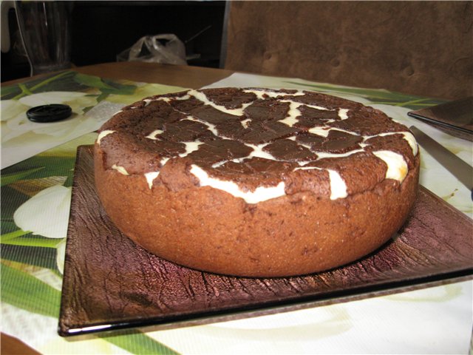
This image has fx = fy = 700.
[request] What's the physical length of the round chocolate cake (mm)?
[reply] 241
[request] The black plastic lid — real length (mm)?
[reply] 52
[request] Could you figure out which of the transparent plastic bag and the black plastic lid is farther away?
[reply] transparent plastic bag
